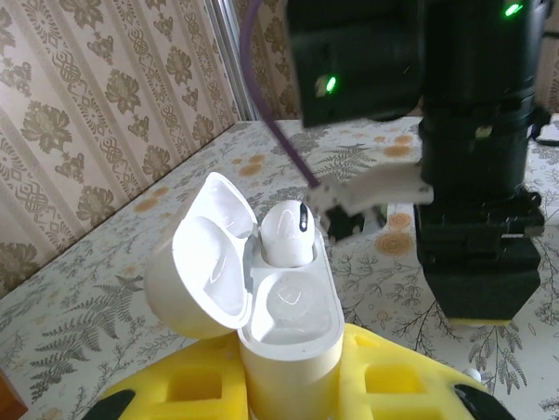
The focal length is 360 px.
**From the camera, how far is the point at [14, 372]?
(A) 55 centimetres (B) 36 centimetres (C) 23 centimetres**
(B)

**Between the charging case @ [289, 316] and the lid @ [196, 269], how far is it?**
2 centimetres

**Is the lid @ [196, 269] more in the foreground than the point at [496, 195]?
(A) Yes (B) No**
(A)

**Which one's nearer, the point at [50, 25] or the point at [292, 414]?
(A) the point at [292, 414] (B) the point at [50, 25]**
(A)

